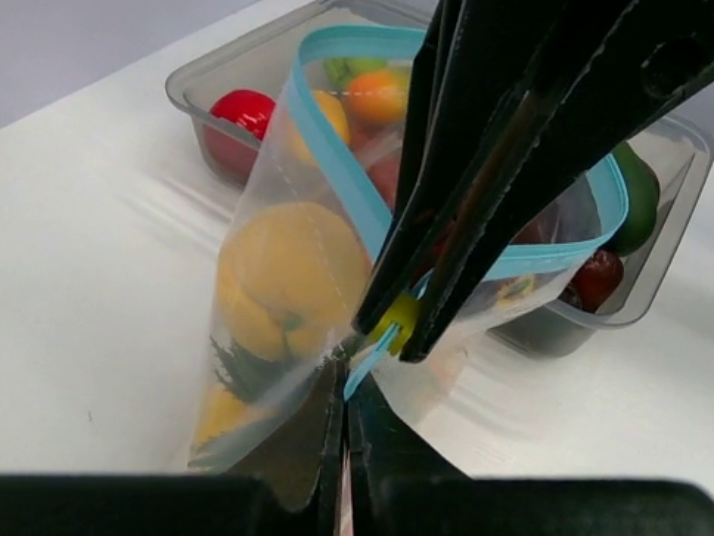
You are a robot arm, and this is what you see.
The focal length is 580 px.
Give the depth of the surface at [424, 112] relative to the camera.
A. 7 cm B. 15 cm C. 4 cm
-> B.
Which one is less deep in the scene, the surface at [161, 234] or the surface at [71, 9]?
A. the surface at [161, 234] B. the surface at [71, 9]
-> A.
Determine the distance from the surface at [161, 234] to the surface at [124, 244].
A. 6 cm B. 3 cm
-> B.
